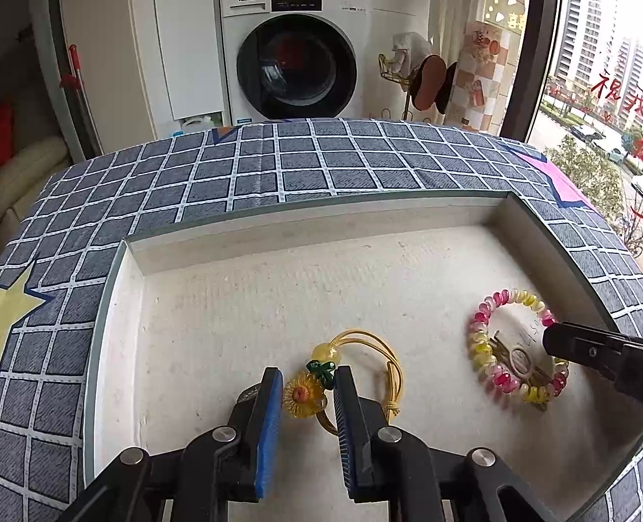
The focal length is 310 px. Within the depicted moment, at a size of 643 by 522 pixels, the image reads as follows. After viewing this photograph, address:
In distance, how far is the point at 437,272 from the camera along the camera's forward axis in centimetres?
19.0

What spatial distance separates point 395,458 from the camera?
0.064 metres

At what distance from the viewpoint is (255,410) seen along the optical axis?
82 mm

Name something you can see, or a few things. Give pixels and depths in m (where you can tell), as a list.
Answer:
- yellow hair tie [366,350]
- blue-grey checked tablecloth [285,167]: 0.284 m
- shallow cream tray [306,229]: 0.195 m
- yellow star [5,309]
- washing machine [295,51]: 0.965 m
- beige hair clip [516,358]: 0.142 m

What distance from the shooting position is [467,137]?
14.78 inches

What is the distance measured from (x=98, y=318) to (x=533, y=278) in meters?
0.281

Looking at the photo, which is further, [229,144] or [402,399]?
[229,144]

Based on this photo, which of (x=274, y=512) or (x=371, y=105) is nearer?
(x=274, y=512)

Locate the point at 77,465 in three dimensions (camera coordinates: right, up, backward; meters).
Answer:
(-0.127, -0.101, -0.093)

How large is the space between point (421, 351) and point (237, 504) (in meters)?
0.117

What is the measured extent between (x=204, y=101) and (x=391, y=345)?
1369 millimetres

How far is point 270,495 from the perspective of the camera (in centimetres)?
9.9

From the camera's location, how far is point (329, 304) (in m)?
0.169

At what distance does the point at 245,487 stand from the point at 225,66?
1381 millimetres

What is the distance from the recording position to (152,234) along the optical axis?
0.167 meters

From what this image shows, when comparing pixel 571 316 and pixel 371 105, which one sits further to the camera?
pixel 371 105

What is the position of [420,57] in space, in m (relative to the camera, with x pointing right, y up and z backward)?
(0.398, 0.828, -0.988)

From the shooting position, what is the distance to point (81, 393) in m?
0.123
